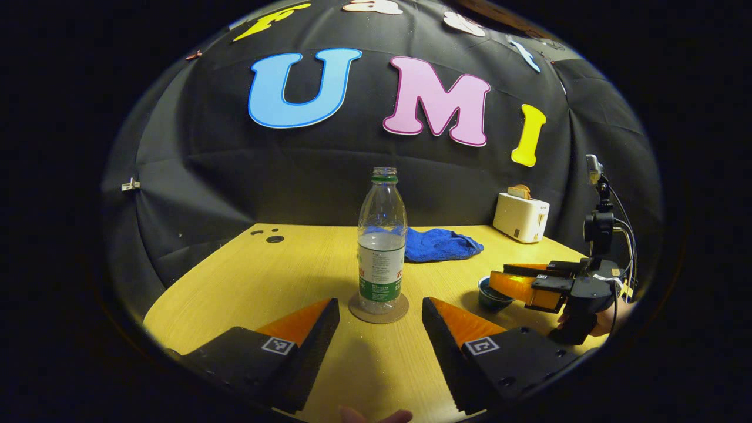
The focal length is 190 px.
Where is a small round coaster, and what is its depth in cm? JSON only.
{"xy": [392, 316], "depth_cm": 24.5}
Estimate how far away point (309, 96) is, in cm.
38.7
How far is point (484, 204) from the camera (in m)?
0.67
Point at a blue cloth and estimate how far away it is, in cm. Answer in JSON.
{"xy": [435, 245], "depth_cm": 47.6}
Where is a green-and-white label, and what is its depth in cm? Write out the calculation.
Pixel: (379, 269)
Edges: (359, 273), (402, 273)
Size in the image = 402 - 359 = 43 px
True size: about 5.5 cm
Depth = focal length * true size / size in the image = 190 * 5.5 / 43 = 24.3 cm
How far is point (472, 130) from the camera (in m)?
0.50
